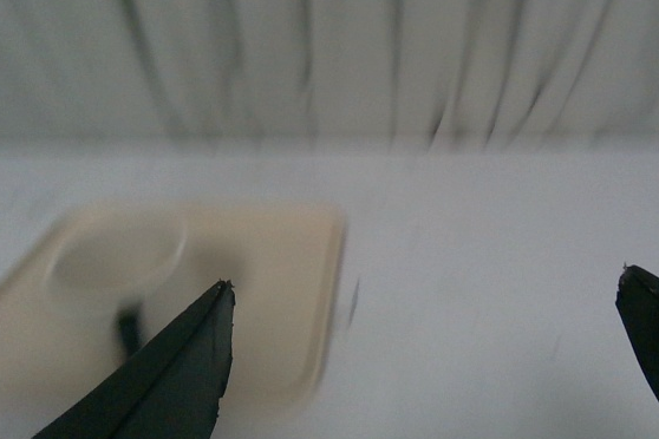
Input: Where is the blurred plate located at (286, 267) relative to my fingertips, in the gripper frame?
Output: Left: 8.4cm, down: 21.9cm, forward: 25.9cm
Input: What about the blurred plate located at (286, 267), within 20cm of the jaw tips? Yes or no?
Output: No
